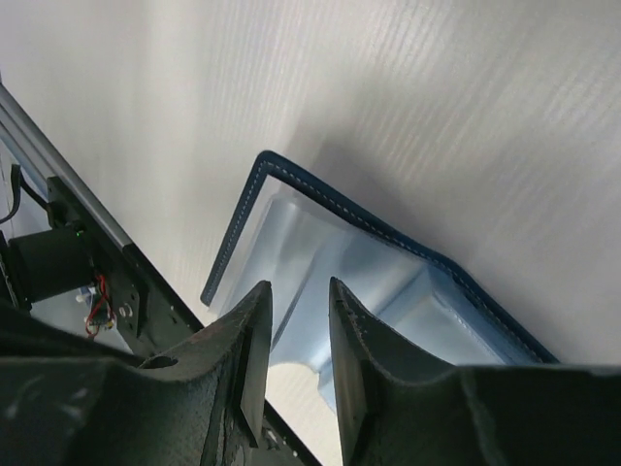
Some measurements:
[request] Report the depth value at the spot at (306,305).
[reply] 16.2 cm
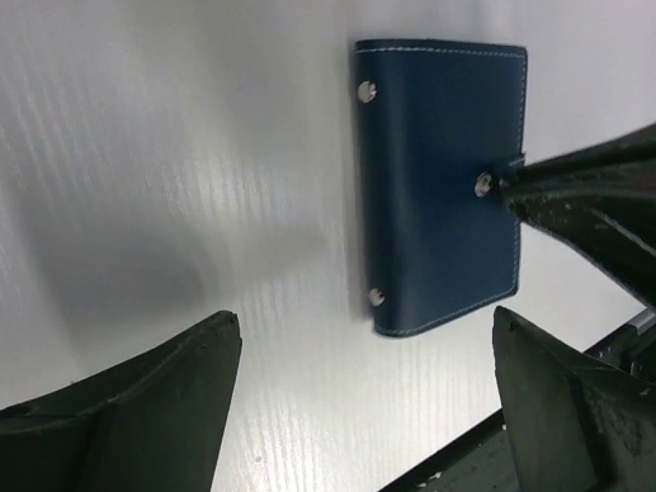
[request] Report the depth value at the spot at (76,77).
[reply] 12.6 cm
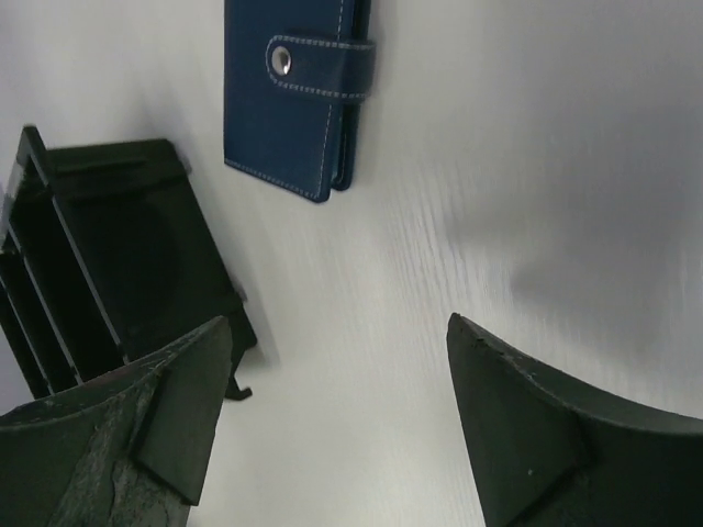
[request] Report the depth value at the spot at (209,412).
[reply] 12.2 cm
